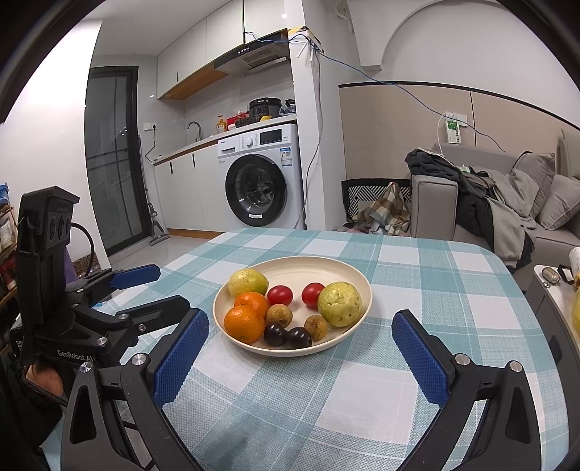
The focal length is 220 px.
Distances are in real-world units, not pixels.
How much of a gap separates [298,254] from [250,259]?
0.103 meters

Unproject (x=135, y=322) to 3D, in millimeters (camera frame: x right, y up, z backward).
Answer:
(-95, -42, -96)

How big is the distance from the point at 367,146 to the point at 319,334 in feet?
6.054

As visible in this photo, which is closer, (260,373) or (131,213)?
(260,373)

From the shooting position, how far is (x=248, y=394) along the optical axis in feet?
0.569

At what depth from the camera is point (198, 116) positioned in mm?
2227

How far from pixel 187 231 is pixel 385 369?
2.482m

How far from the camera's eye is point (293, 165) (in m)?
1.344

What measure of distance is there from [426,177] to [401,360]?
967mm

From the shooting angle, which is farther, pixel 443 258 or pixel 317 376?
pixel 443 258

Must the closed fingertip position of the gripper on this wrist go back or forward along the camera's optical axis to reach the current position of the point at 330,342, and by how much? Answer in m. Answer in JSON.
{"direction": "forward", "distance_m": 0.074}

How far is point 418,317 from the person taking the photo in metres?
0.249

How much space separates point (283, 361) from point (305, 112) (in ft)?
4.572

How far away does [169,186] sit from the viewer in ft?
6.875

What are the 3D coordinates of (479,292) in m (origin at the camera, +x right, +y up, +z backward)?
(0.288, -0.071, -0.266)

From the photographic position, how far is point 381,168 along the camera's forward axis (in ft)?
5.644

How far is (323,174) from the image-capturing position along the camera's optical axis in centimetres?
136.5

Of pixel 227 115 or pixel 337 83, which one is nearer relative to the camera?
pixel 337 83

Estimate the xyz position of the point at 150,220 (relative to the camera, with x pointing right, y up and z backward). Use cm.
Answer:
(-184.1, 34.4, -225.0)

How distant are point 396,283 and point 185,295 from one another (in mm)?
352

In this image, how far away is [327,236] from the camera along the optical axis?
0.545 m

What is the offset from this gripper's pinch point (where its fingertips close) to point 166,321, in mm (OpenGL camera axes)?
(-83, -8, 17)

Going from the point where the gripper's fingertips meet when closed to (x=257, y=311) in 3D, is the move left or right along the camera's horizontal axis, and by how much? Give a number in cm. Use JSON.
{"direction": "left", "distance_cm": 5.2}

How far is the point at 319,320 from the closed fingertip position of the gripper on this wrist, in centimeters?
11.5

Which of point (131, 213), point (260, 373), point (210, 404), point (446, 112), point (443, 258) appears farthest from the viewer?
point (131, 213)

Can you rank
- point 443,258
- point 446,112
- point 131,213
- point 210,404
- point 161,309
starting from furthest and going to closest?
point 131,213 → point 446,112 → point 443,258 → point 210,404 → point 161,309

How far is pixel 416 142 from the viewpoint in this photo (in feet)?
4.918
